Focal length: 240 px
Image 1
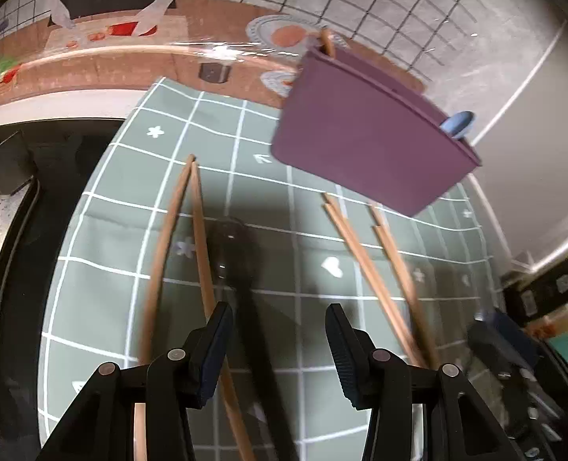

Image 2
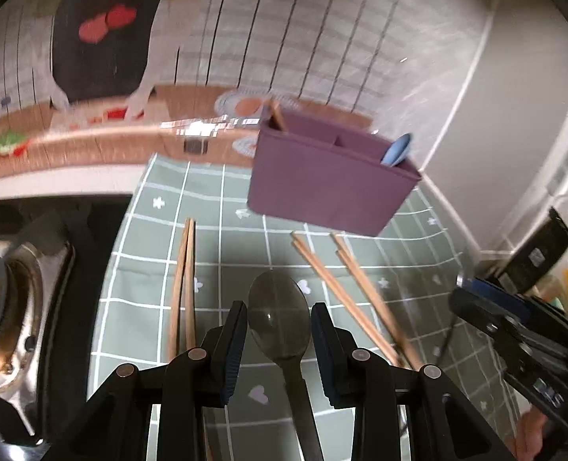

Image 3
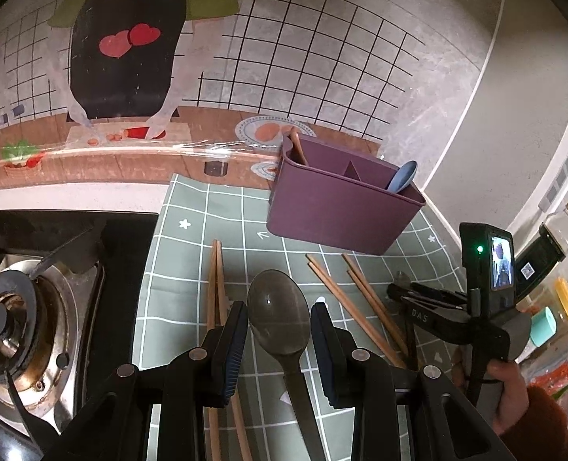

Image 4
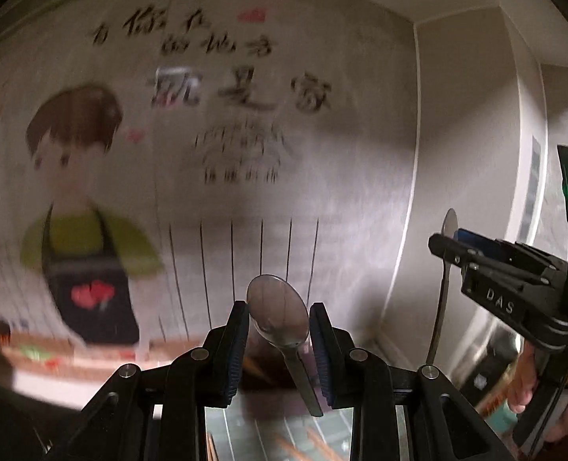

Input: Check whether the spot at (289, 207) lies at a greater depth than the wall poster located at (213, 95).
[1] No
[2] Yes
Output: 2
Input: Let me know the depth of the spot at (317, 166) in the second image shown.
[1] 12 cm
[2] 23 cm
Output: 2
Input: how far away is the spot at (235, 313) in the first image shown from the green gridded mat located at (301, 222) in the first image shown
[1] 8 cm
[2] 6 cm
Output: 1
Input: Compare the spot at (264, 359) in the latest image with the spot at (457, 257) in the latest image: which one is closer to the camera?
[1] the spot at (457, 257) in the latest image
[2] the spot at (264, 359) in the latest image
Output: 1
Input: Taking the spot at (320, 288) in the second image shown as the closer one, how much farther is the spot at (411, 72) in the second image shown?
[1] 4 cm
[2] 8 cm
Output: 1
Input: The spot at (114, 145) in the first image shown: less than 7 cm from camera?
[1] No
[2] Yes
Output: 1
